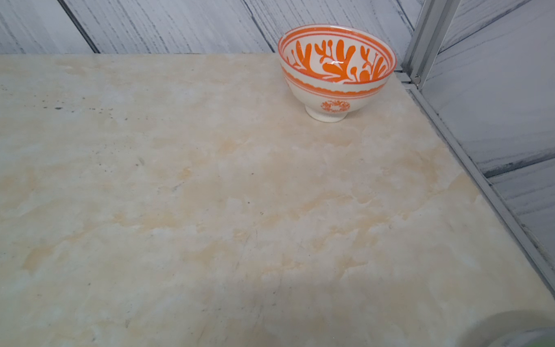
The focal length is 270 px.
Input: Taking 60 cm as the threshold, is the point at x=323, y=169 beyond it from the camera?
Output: no
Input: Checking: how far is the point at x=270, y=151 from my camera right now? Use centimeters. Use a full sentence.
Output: The estimated depth of the point at x=270, y=151 from the camera is 26.4 cm.
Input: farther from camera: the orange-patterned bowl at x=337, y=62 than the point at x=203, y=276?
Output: yes
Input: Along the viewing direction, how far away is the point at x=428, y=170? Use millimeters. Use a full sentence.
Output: Along the camera's viewing axis, the point at x=428, y=170 is 259 mm out.
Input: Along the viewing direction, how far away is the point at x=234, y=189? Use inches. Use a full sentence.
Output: The point at x=234, y=189 lies at roughly 9.1 in from the camera.
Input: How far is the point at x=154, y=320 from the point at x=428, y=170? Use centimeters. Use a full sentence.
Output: The straight-line distance between the point at x=154, y=320 and the point at x=428, y=170 is 25.6 cm.
